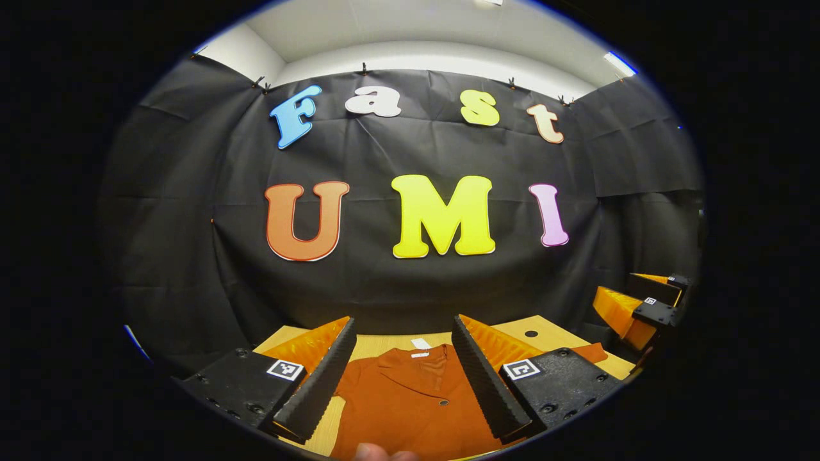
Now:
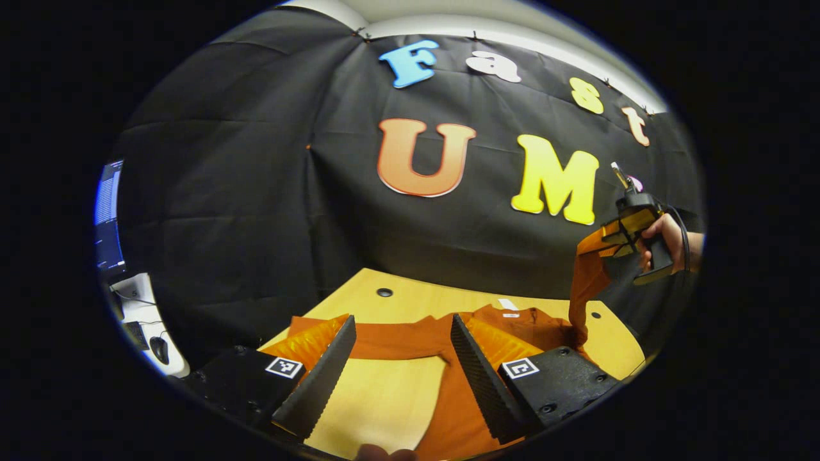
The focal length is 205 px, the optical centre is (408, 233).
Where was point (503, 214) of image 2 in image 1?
[388, 265]
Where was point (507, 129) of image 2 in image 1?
[381, 175]
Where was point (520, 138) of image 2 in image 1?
[394, 182]
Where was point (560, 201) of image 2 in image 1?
[448, 238]
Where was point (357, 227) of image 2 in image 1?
[264, 292]
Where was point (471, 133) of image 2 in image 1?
[345, 188]
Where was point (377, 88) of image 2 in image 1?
[265, 150]
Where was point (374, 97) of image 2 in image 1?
[261, 162]
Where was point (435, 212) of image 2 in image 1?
[322, 274]
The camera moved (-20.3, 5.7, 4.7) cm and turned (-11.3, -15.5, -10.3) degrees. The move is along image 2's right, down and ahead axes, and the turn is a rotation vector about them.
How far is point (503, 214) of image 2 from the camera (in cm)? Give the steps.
In image 1: (388, 265)
Lens distortion: too large to triangulate
Estimated depth ≈ 59.3 cm
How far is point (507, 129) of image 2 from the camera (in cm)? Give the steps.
In image 1: (381, 175)
Lens distortion: too large to triangulate
Estimated depth ≈ 54.6 cm
